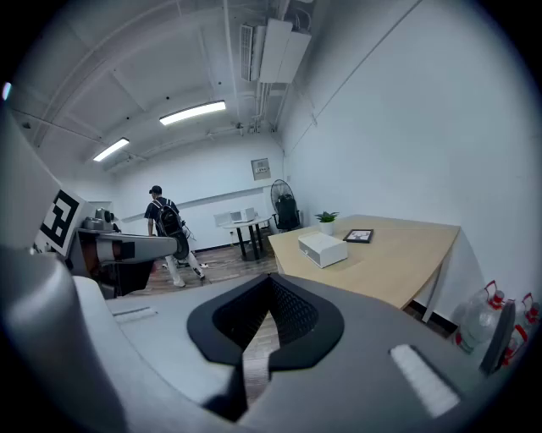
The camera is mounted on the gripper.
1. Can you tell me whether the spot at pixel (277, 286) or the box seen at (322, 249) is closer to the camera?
the spot at pixel (277, 286)
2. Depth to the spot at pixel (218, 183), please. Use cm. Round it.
327 cm
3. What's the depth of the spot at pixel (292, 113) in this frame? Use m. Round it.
2.19 m
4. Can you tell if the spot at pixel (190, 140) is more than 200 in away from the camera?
no
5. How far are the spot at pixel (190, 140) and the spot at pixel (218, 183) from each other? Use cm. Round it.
152 cm
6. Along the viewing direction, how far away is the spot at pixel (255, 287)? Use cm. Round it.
8 cm
